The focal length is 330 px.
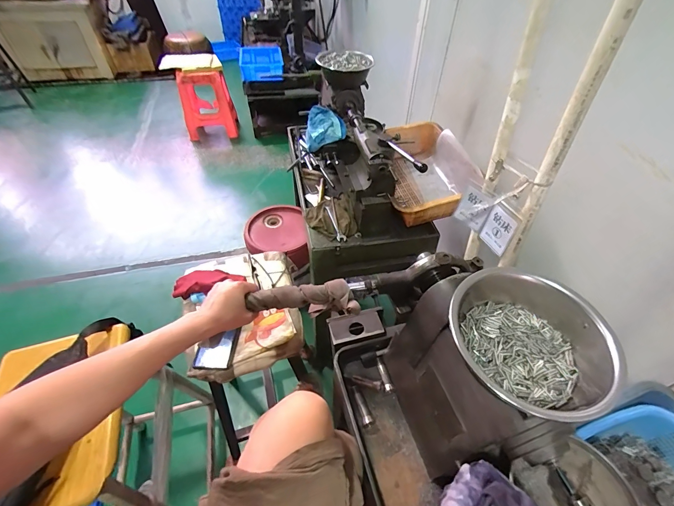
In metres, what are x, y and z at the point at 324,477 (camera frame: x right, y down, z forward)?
(-0.013, 0.245, 0.355)

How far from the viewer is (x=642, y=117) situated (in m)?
0.59

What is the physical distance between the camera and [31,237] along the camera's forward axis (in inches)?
74.74

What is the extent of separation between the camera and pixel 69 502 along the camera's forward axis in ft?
1.63

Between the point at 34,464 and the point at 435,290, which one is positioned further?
the point at 435,290

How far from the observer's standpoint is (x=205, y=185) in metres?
2.29

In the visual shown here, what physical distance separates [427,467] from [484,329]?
0.985 ft

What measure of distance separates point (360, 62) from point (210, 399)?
1208mm

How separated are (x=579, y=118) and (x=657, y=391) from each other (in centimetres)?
46.2

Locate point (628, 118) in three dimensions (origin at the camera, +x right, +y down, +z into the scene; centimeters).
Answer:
(56.2, -25.9, 60.5)

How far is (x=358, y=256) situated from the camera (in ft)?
3.05

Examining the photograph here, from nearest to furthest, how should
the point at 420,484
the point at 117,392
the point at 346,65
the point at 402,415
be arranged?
the point at 117,392 → the point at 420,484 → the point at 402,415 → the point at 346,65

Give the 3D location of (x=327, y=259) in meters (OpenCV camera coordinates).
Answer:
(-0.025, 0.017, 0.911)

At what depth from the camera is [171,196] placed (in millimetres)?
2236

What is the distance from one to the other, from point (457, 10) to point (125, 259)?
1.98m

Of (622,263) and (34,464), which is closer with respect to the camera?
(34,464)

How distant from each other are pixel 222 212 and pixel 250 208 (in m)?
0.18

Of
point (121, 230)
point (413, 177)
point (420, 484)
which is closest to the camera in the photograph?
point (420, 484)

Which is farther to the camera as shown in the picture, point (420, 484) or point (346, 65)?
point (346, 65)

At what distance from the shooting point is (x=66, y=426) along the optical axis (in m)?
0.33

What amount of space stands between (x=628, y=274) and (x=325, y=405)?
0.70 metres

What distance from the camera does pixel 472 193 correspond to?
2.081 ft

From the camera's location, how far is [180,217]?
2083 millimetres
